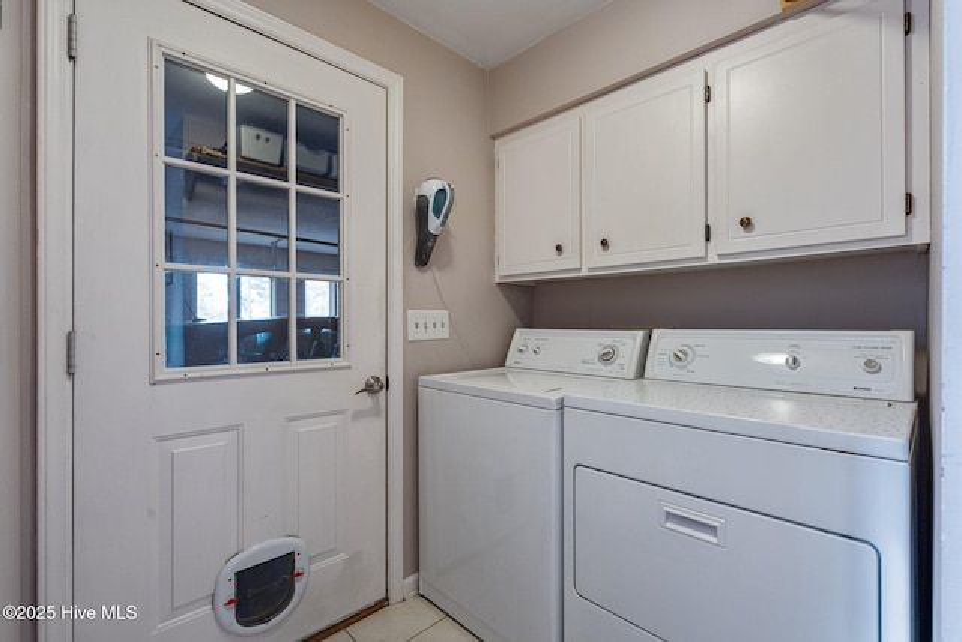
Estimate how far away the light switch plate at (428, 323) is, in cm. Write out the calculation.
Endpoints: (406, 325), (450, 325)
Real size ≈ 18.9 cm
Size in pixels = 450 − 406 = 44 px
Focal length ≈ 430 px
Depth = focal length × real size / size in pixels = 430 × 18.9 / 44 = 184.7 cm
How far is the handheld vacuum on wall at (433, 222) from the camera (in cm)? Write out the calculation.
Endpoints: (428, 178), (427, 265)
Real size ≈ 35.3 cm
Size in pixels = √((428 − 427)² + (265 − 178)²) = 87 px
Depth = focal length × real size / size in pixels = 430 × 35.3 / 87 = 174.5 cm
